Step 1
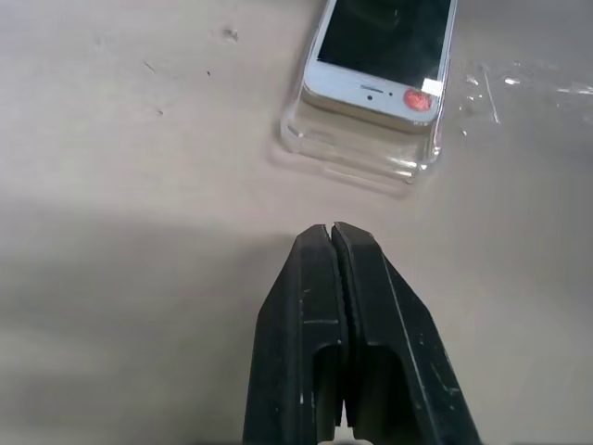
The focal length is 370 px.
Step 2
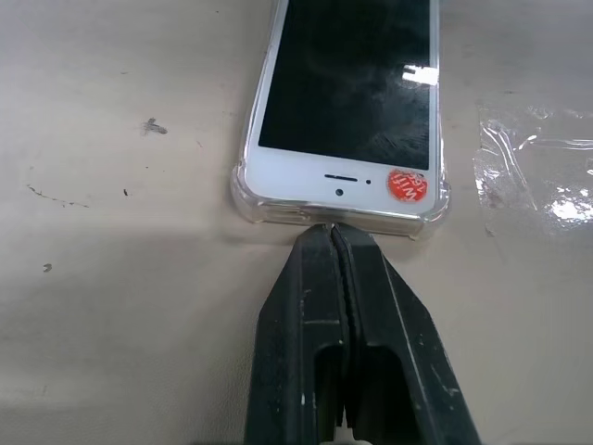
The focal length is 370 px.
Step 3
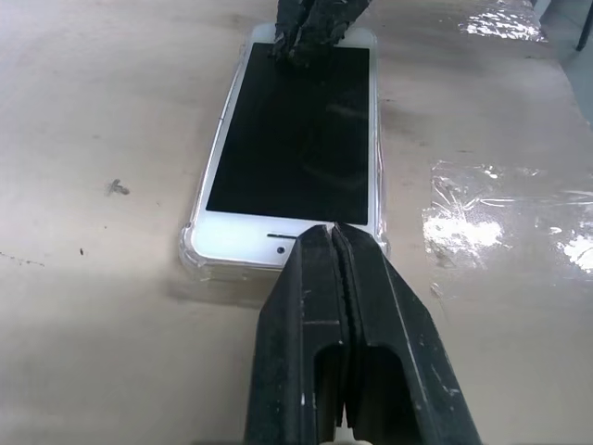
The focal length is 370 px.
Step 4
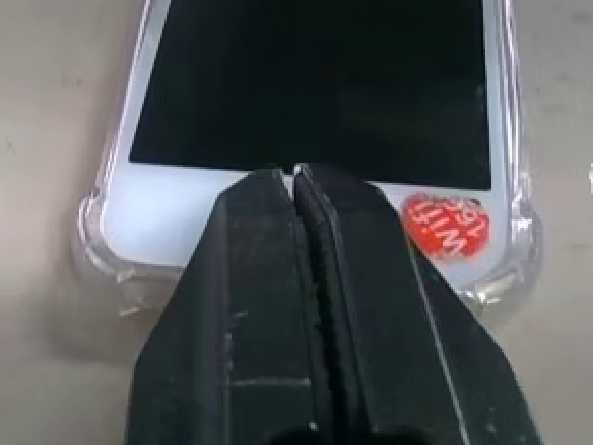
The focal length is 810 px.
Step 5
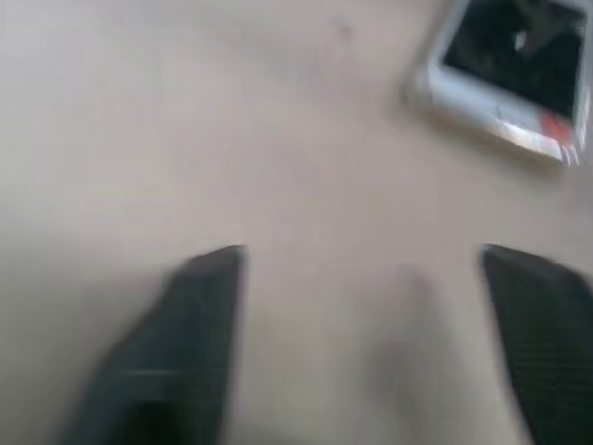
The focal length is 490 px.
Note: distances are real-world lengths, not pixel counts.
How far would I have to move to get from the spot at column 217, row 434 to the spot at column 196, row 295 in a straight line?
around 2.3 cm
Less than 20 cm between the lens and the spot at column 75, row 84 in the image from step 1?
yep
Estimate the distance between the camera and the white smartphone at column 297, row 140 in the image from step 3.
around 12.6 cm
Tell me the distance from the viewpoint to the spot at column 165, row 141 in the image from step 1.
around 13.9 cm
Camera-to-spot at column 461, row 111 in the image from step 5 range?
around 16.6 cm
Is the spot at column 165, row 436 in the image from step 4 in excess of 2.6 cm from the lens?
yep
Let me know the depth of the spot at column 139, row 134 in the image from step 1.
around 13.9 cm
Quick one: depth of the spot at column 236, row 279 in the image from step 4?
around 7.0 cm
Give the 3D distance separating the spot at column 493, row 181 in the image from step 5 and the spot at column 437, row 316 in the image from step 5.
around 5.9 cm
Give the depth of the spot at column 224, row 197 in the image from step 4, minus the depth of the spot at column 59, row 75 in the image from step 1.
-5.8 cm
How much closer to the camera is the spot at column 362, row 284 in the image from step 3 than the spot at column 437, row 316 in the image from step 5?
4.8 cm
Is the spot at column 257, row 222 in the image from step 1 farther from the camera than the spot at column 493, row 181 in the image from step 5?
nope
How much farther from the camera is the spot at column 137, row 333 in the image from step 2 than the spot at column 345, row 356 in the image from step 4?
2.7 cm
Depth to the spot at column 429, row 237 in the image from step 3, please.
around 11.7 cm
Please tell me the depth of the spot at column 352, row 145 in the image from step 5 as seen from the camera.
around 15.2 cm
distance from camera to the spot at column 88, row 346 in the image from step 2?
around 8.9 cm
